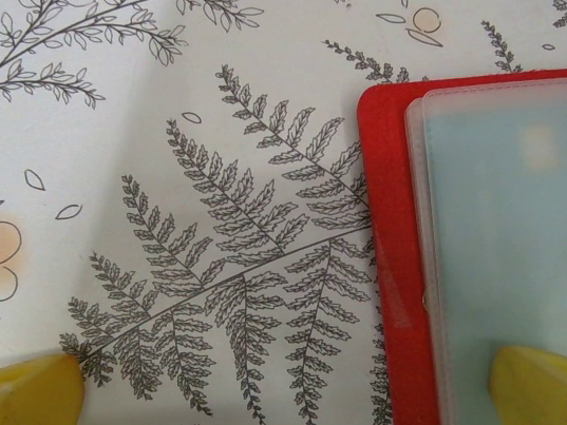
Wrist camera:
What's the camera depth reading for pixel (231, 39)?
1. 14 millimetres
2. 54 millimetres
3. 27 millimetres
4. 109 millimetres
4. 109 millimetres
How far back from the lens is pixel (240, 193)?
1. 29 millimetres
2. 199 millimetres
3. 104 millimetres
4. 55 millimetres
3. 104 millimetres
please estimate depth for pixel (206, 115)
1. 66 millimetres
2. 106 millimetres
2. 106 millimetres
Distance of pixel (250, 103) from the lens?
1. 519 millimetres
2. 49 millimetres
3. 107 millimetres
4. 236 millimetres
3. 107 millimetres
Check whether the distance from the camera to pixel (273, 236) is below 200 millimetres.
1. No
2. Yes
2. Yes
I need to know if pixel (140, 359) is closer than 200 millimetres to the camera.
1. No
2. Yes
2. Yes
